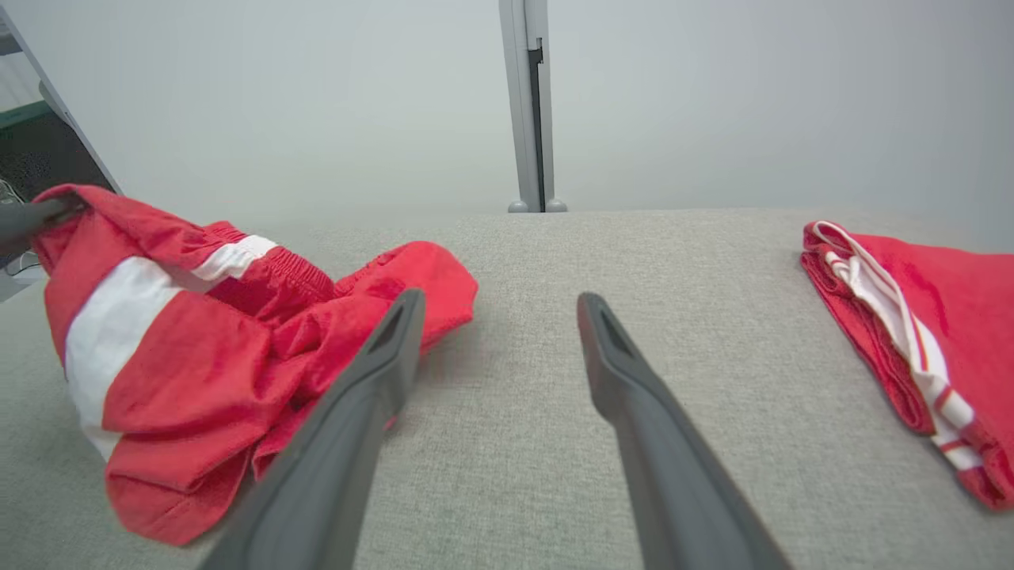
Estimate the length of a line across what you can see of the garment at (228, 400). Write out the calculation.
Real size ≈ 15.4 cm
Edges: (206, 531), (256, 235)
Apparent size = √((256 - 206)² + (531 - 235)²) = 300 px
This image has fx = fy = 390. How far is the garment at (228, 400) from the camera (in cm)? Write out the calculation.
Depth = focal length · real size / apparent size = 390 · 15.4 / 300 = 20.0 cm
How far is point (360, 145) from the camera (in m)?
0.703
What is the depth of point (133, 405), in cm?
17.3
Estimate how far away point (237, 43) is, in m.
0.637
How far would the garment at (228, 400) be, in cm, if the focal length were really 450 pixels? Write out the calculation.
Depth = focal length · real size / apparent size = 450 · 15.4 / 300 = 23.1 cm
